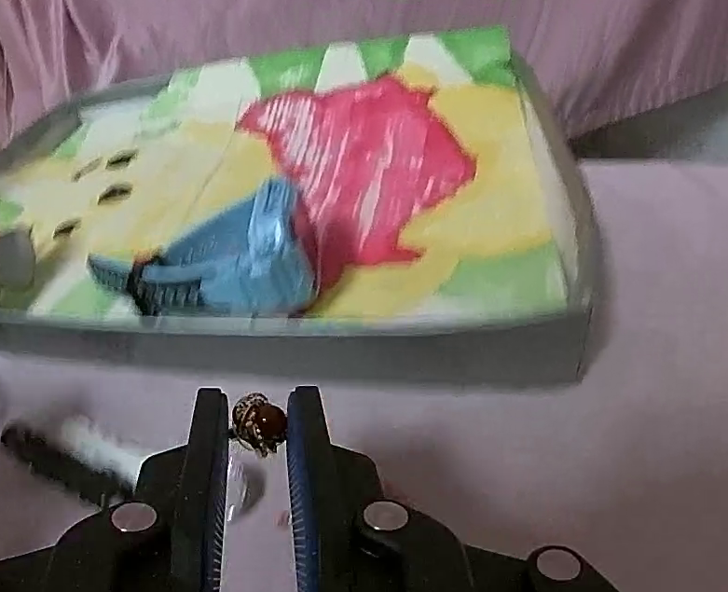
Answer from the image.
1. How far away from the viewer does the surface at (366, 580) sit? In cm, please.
I'd say 7.5 cm.
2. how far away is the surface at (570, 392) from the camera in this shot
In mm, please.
Around 185 mm.
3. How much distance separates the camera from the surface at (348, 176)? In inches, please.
11.9 in from the camera.
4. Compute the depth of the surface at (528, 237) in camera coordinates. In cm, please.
I'd estimate 24.0 cm.
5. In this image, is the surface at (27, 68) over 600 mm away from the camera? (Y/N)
Y.
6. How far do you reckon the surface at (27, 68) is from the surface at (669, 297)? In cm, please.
That's roughly 117.6 cm.
